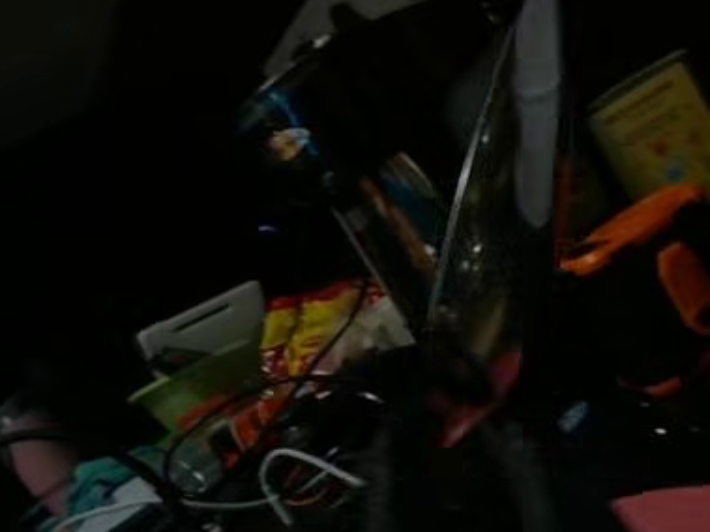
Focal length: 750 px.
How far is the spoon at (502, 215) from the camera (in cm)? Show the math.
Physical size ≈ 1.6 cm
Edges: (453, 204), (552, 227)
Size in the image = √((552 − 453)² + (227 − 204)²) = 102 px
Depth = focal length × physical size / size in the image = 750 × 1.6 / 102 = 11.8 cm
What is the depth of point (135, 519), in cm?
79.7
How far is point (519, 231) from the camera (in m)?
0.111
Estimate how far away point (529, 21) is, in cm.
11.7
